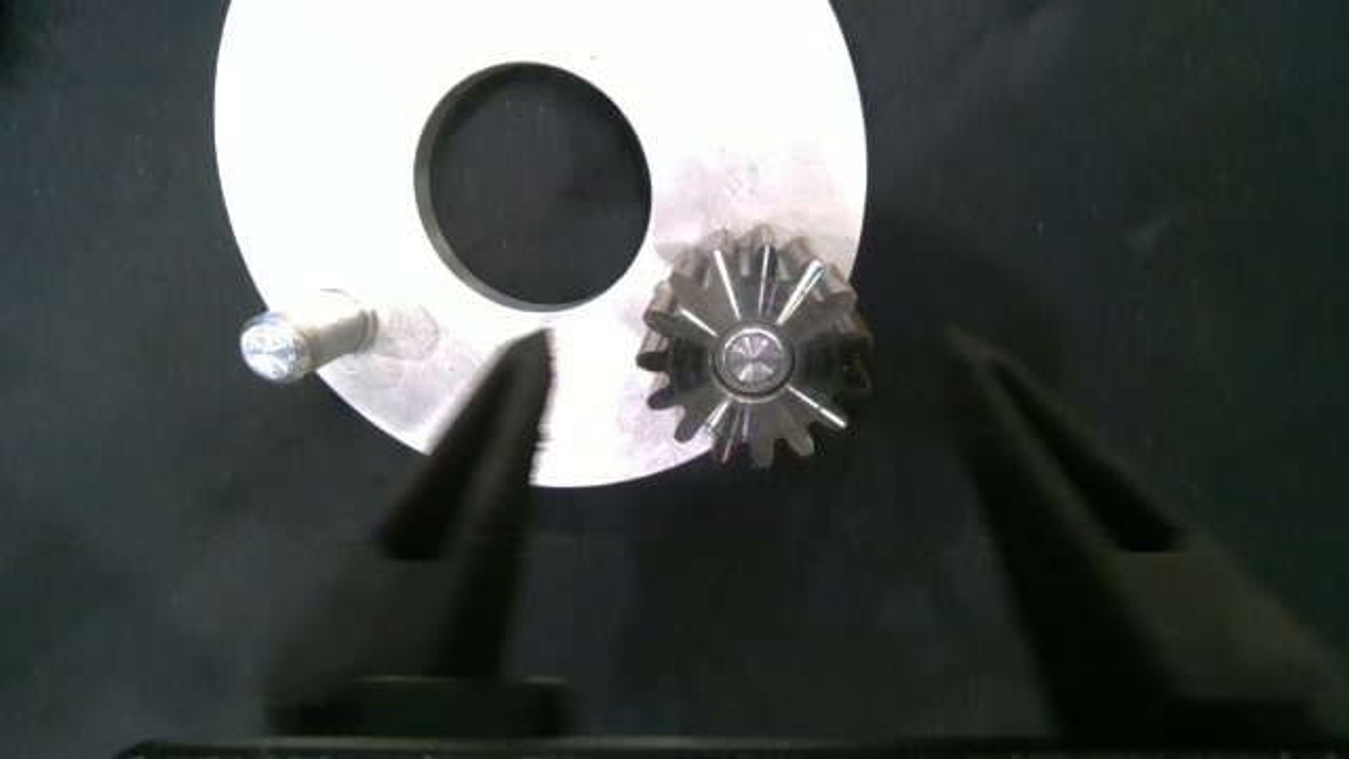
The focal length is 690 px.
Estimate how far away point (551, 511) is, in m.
0.177
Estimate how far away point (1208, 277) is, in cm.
14.3
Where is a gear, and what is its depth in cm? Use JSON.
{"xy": [755, 344], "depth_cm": 11.2}
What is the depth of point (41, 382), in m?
0.179
